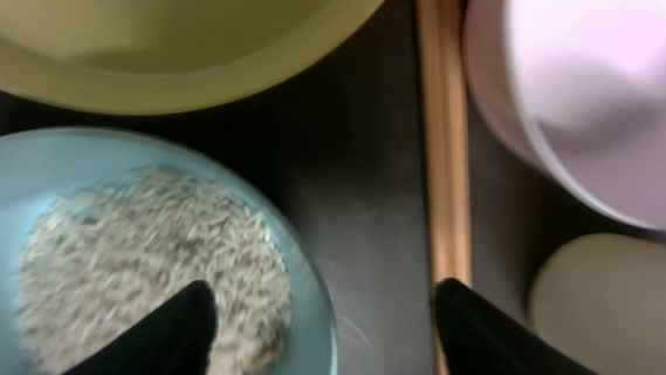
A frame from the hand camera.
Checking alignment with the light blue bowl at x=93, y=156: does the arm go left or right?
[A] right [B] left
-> B
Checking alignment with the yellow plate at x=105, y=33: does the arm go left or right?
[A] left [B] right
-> A
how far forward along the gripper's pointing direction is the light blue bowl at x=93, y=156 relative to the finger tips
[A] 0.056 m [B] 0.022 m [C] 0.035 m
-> C
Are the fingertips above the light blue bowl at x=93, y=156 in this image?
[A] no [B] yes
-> A
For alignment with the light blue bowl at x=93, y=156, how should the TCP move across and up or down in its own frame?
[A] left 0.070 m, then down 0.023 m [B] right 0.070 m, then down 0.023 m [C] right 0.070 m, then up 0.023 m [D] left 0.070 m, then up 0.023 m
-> D
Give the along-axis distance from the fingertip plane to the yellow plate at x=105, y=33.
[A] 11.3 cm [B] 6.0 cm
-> B
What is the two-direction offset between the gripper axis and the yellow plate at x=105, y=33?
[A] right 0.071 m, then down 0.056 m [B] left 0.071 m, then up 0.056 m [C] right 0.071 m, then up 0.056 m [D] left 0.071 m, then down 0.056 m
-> B
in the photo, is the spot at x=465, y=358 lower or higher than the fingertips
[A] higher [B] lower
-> B
